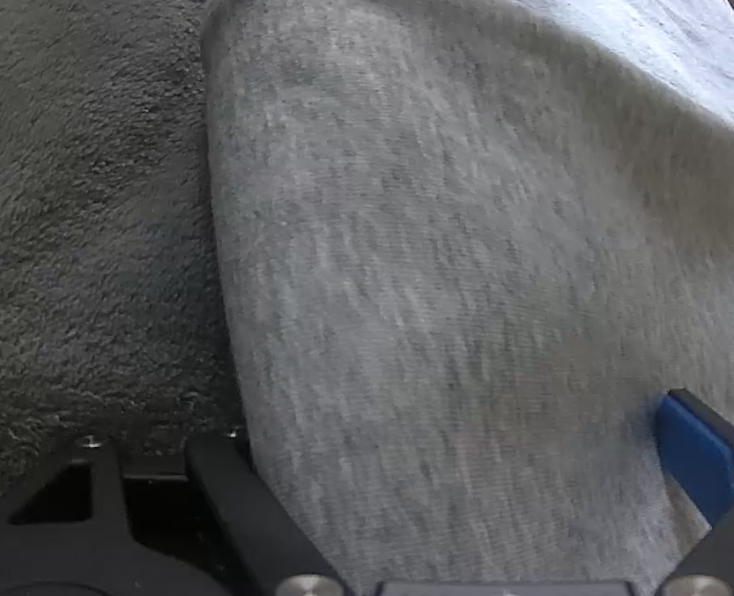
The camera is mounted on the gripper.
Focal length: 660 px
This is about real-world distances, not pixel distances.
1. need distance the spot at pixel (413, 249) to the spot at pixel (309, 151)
That's roughly 2.6 cm.
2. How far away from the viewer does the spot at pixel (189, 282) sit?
That's 12.9 cm.
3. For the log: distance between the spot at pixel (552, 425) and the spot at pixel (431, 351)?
About 3.0 cm apart.
